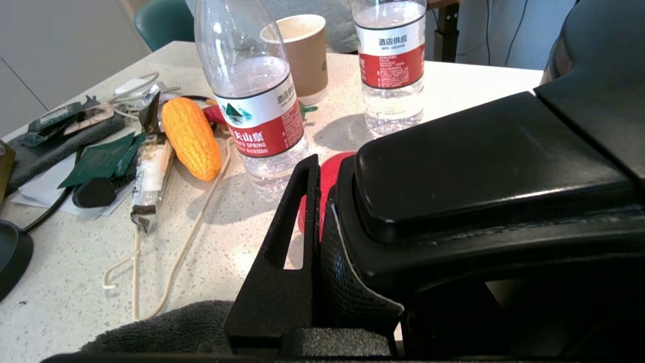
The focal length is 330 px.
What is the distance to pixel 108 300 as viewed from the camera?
27.0 cm

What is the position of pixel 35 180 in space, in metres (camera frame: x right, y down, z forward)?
(-0.362, -0.007, 0.405)

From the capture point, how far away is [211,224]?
12.21 inches

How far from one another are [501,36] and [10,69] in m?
1.977

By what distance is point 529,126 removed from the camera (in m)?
0.072

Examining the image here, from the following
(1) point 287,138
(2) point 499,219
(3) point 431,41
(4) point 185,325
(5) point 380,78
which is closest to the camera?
(2) point 499,219

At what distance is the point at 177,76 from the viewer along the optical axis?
58.0 cm

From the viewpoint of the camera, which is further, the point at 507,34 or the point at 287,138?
the point at 507,34

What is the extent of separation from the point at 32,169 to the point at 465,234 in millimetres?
537

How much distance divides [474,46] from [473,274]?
5.481ft

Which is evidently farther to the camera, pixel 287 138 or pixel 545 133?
pixel 287 138

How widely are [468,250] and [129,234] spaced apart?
339mm

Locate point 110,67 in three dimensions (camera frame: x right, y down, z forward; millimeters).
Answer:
(-1000, -560, 1520)

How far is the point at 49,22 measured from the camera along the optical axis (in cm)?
129.2

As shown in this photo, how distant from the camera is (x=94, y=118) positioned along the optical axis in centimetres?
46.8

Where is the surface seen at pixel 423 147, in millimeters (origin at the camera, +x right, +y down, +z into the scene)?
(24, -9, 78)

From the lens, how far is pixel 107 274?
284 mm

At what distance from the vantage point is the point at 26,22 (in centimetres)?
123.8

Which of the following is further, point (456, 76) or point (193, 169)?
point (456, 76)

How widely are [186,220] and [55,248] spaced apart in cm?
13.6

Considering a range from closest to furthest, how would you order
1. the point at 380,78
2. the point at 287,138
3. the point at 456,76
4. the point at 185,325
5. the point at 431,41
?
1. the point at 185,325
2. the point at 287,138
3. the point at 380,78
4. the point at 456,76
5. the point at 431,41

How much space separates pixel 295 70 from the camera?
1.311ft

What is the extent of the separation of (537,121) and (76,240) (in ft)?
1.299
